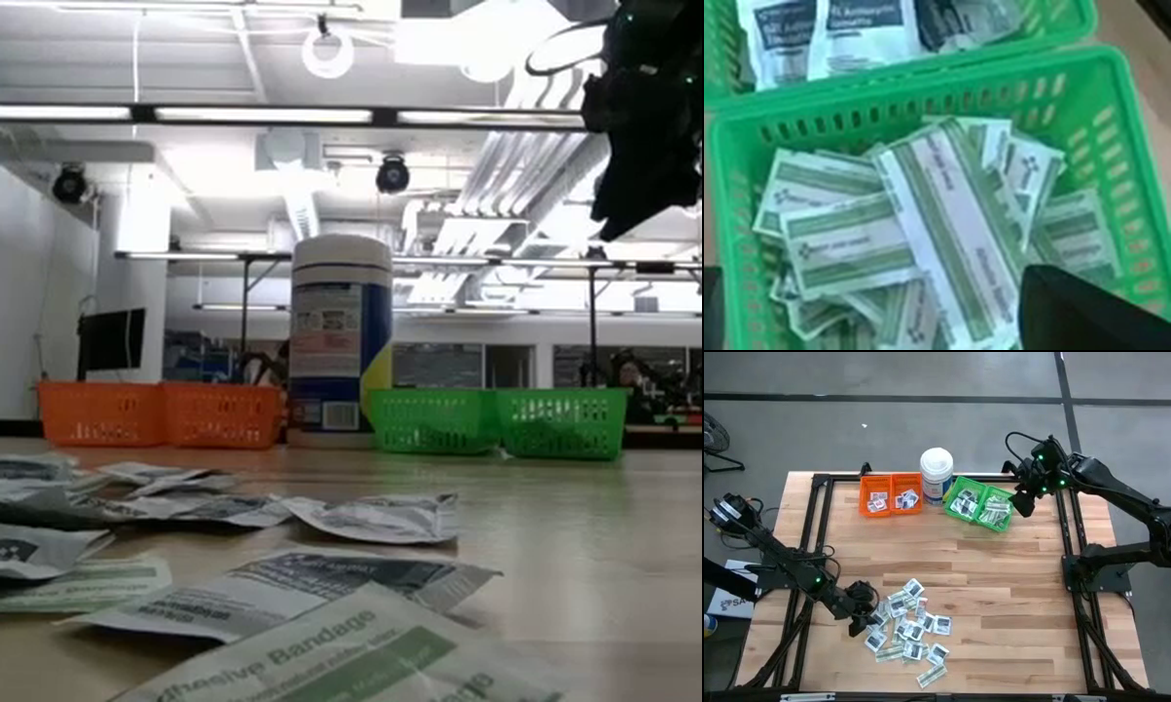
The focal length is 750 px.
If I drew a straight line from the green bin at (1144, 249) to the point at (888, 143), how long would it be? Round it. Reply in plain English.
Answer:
About 10 centimetres.
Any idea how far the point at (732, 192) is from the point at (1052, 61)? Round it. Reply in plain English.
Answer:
About 12 centimetres apart.
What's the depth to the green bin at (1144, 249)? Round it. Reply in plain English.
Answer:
Looks like 27 centimetres.
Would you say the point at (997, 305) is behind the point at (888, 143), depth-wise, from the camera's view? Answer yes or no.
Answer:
No.
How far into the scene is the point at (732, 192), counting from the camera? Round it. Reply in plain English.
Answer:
Approximately 26 centimetres.
